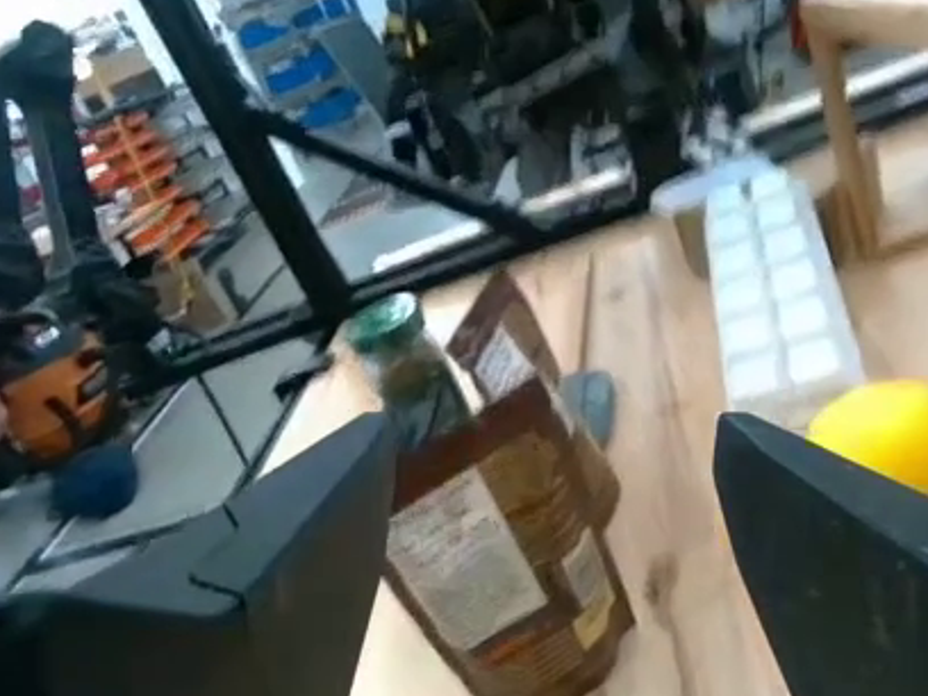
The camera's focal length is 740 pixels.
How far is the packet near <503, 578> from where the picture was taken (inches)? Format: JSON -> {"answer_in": 10.1}
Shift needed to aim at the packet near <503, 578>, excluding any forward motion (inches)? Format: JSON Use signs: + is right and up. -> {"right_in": -0.3, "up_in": -4.6}
